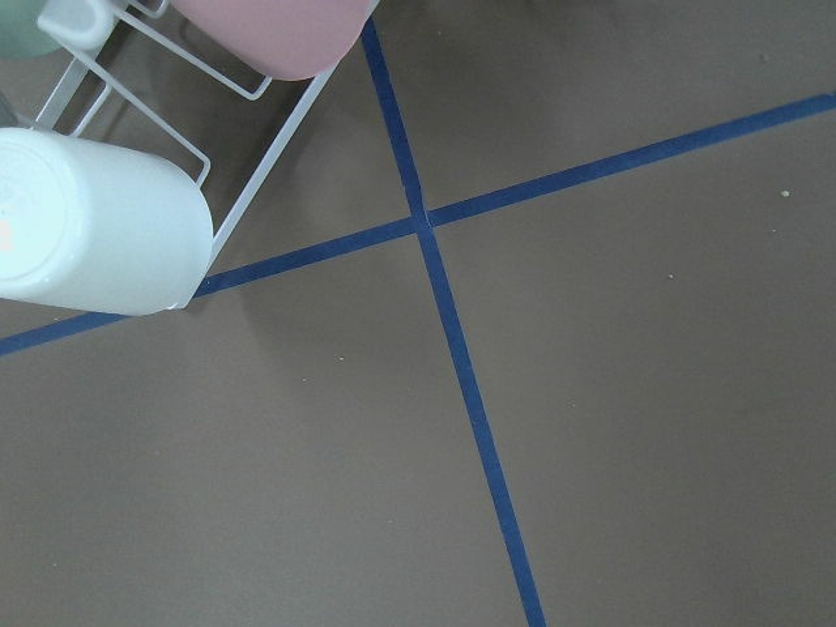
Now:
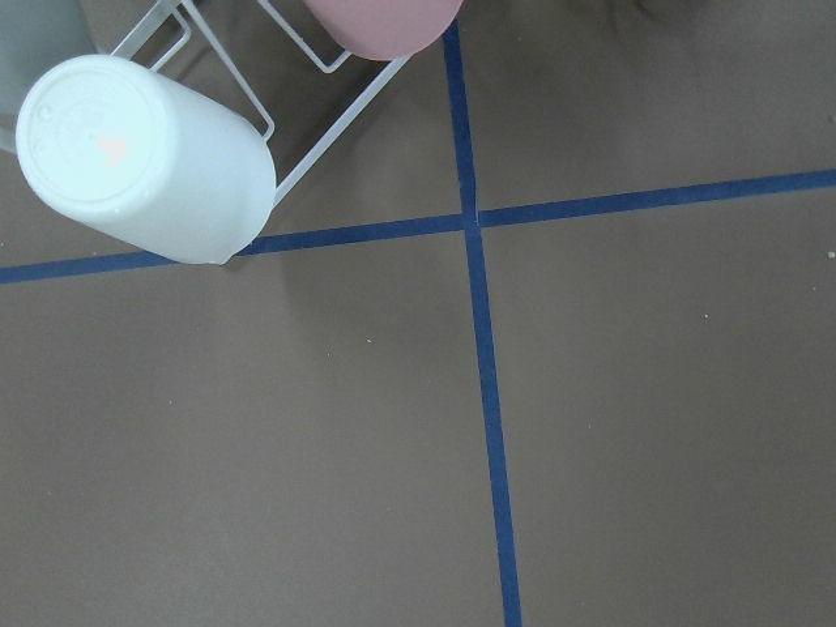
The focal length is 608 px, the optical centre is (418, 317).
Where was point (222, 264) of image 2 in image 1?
[183, 308]
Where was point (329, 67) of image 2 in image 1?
[254, 94]
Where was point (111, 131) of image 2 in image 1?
[23, 203]
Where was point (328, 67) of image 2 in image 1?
[253, 94]
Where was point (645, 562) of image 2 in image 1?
[654, 531]
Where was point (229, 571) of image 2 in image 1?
[244, 610]
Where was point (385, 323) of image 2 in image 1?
[355, 338]
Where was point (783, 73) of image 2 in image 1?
[707, 21]
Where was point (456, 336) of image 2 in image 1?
[427, 339]
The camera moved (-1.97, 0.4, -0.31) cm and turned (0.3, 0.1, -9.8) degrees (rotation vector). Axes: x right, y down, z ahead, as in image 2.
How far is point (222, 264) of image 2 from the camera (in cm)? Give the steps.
Match in image 1: (183, 308)
Lens distortion: small
Without the rotation = (183, 308) rotated by (-0.3, -0.1, 9.8) degrees = (187, 271)
Shift in x = 187 - 222 = -35 px
Pixels from centre = 187 - 418 = -231 px
Depth = (focal length · move right - pixels from centre · move ahead) / shift = (608 · (-1.97) - (-231) · (-0.31)) / (-35) = (-1197.76 - 71.61) / (-35) = -1269.37 / (-35) = 36.3 cm
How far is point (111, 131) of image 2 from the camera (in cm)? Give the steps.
Match in image 1: (23, 203)
Lens distortion: small
Without the rotation = (23, 203) rotated by (-0.3, -0.1, 9.8) degrees = (47, 141)
Shift in x = 47 - 111 = -64 px
Pixels from centre = 47 - 418 = -371 px
Depth = (focal length · move right - pixels from centre · move ahead) / shift = (608 · (-1.97) - (-371) · (-0.31)) / (-64) = (-1197.76 - 115.01) / (-64) = -1312.77 / (-64) = 20.5 cm
